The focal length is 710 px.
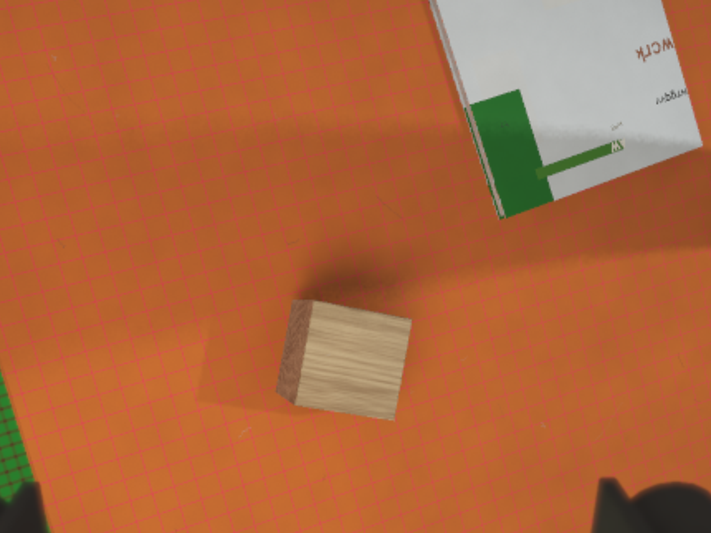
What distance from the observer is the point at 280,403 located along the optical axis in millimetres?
406

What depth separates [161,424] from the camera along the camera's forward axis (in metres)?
0.386

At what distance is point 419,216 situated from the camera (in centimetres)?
43.6

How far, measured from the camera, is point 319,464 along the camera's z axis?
1.350 ft

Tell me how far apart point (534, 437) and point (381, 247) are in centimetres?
15.8

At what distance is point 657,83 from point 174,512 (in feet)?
1.318

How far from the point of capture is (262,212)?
1.339 feet

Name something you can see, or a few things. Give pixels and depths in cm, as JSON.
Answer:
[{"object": "book", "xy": [554, 47], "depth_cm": 45.7}, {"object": "block", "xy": [343, 360], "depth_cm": 36.2}]

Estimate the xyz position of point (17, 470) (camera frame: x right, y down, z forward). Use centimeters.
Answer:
(-60.0, 36.2, 121.5)

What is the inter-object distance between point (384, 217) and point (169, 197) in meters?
0.126

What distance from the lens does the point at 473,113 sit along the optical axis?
1.441 feet

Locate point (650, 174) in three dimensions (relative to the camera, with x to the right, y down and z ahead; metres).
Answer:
(0.195, -0.060, 0.485)

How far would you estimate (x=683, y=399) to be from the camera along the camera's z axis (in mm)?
486

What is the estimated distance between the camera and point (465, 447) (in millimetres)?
439

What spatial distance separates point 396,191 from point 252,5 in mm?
134
